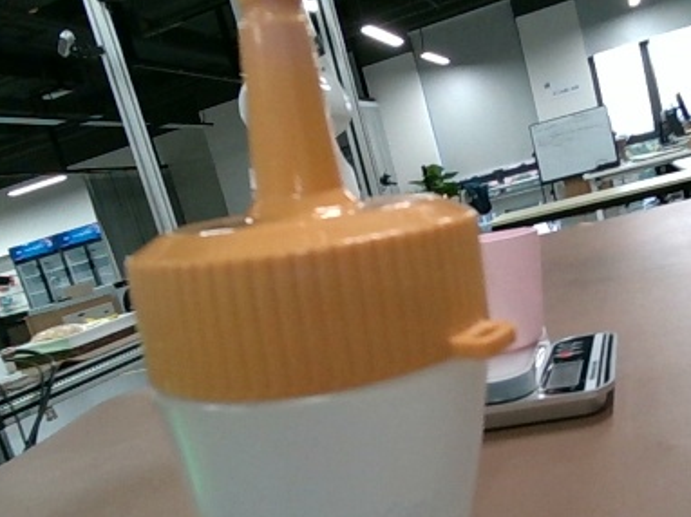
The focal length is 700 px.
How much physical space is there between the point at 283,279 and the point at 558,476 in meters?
0.311

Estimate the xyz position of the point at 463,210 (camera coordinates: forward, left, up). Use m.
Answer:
(0.107, -0.018, 0.007)

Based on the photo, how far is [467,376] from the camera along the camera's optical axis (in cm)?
10.5

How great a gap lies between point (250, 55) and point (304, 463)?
0.063 m

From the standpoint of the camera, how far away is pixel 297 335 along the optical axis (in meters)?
0.096

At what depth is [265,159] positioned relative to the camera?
11.2cm

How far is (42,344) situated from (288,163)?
1897 millimetres

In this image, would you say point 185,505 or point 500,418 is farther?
point 185,505

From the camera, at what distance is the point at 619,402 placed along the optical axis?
17.19 inches

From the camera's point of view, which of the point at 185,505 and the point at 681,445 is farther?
the point at 185,505

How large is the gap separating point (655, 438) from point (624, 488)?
0.201 feet

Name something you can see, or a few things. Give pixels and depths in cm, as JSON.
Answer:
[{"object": "tumbler", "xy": [514, 284], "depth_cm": 48.8}, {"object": "scale", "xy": [567, 382], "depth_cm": 44.4}, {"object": "bottle", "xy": [328, 498], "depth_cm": 10.0}]

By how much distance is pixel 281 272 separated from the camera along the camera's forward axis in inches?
3.76

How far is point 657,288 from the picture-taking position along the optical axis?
733mm

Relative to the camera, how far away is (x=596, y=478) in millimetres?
342

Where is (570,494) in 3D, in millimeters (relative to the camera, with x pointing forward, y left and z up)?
(332, -113, -119)

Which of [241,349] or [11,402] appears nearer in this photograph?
[241,349]

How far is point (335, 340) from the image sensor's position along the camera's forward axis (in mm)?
96
